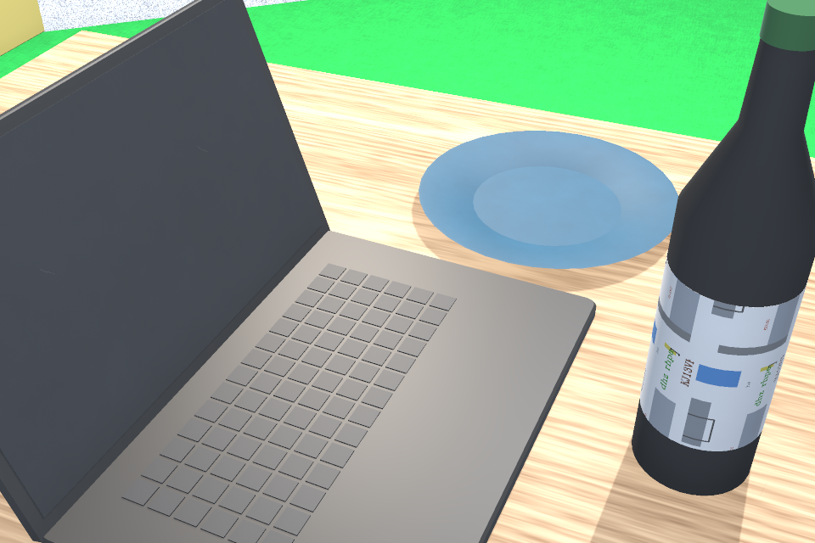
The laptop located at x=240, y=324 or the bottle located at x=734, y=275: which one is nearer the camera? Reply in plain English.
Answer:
Of the laptop located at x=240, y=324 and the bottle located at x=734, y=275, the shallower in depth is the bottle.
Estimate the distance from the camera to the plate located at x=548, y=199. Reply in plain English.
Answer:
By my estimate, the plate located at x=548, y=199 is 0.869 m from the camera.
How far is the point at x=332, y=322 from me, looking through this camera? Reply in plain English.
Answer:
The z-distance from the camera to the point at x=332, y=322 is 0.717 m.
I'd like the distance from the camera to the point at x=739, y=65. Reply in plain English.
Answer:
The camera sees the point at x=739, y=65 at a depth of 2.947 m.
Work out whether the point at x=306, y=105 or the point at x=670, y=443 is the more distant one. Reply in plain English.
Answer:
Of the point at x=306, y=105 and the point at x=670, y=443, the camera is farther from the point at x=306, y=105.
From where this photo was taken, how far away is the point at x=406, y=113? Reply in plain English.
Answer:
The z-distance from the camera to the point at x=406, y=113 is 1.013 m.
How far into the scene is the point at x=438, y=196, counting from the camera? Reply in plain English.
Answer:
The range from the camera to the point at x=438, y=196 is 0.857 m.
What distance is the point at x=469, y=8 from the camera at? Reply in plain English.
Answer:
The estimated depth of the point at x=469, y=8 from the camera is 3.324 m.
